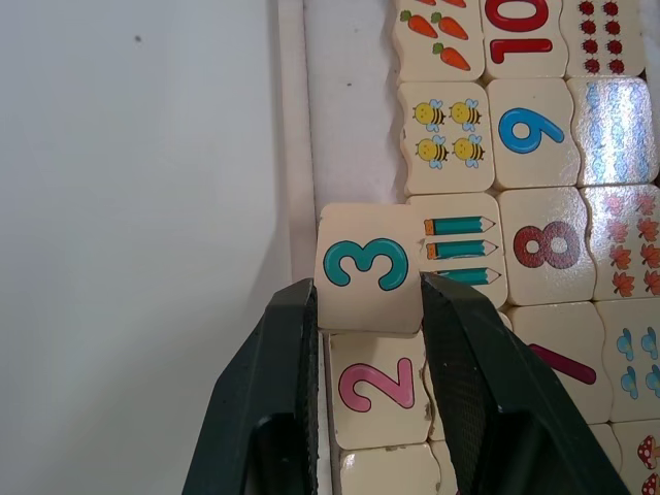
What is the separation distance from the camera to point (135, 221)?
0.394 feet

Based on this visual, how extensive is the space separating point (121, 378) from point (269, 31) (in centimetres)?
11.5

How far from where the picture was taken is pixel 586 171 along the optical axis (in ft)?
0.416

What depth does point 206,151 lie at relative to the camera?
0.406 feet

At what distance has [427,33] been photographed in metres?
0.129

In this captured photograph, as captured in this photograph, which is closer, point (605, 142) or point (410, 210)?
point (410, 210)

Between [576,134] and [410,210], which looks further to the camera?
[576,134]

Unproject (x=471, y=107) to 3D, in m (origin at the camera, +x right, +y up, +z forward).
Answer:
(0.044, 0.044, 0.127)

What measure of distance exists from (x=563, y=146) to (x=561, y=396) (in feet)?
0.310

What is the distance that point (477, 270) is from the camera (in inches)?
4.77

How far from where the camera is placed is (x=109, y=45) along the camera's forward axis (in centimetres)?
12.5

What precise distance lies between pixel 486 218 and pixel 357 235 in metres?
0.046

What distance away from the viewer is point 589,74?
0.428 ft

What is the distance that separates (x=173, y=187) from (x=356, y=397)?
0.270ft

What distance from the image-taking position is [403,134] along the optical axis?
0.126 meters

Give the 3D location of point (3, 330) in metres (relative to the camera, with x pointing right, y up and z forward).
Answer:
(-0.094, -0.024, 0.115)

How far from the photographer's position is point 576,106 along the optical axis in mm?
129

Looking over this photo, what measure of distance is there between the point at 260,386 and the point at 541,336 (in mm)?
94

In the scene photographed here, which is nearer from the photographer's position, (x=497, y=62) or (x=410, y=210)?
(x=410, y=210)

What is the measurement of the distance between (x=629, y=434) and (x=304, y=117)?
0.137m

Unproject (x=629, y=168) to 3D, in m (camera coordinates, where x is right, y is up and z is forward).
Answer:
(0.095, 0.025, 0.127)
